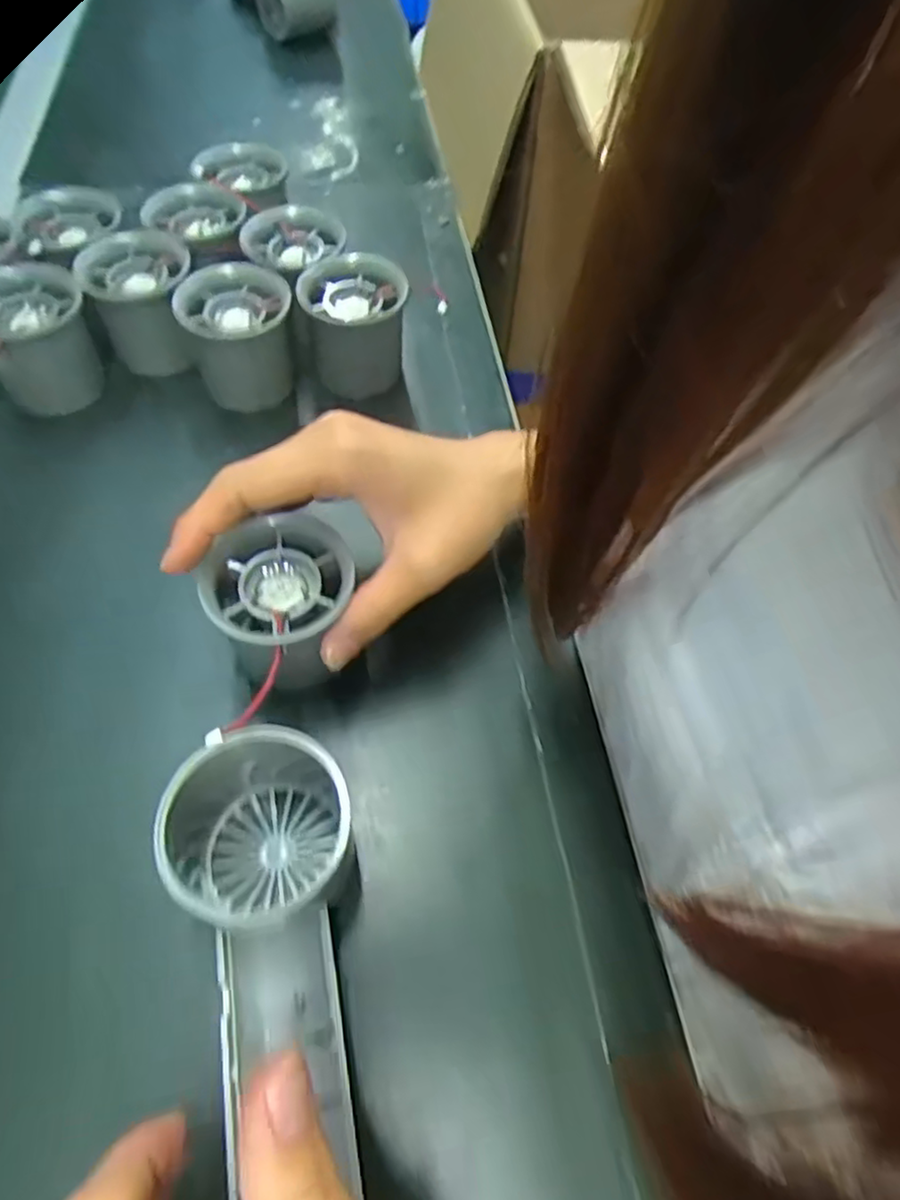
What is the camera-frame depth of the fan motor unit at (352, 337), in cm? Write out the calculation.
Opposite edges: (352, 252), (352, 403)
Real span across the line of sight ≈ 8.1 cm
Apparent span = 403 − 252 = 151 px
Focal length ≈ 690 px
Depth = focal length × real span / apparent span = 690 × 8.1 / 151 = 37.0 cm
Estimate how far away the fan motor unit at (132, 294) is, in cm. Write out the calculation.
Opposite edges: (141, 229), (141, 377)
Real span across the line of sight ≈ 7.9 cm
Apparent span = 377 − 229 = 148 px
Depth = focal length × real span / apparent span = 690 × 7.9 / 148 = 36.8 cm
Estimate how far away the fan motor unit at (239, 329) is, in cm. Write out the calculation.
Opposite edges: (234, 262), (234, 412)
Real span across the line of sight ≈ 7.9 cm
Apparent span = 412 − 262 = 150 px
Depth = focal length × real span / apparent span = 690 × 7.9 / 150 = 36.3 cm
